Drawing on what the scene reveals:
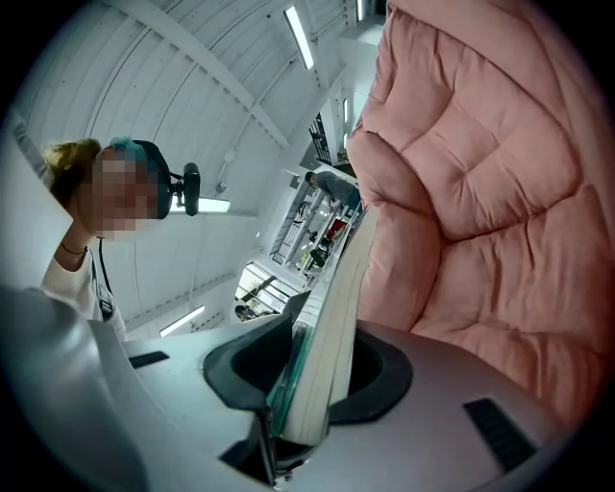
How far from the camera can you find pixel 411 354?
0.050 m
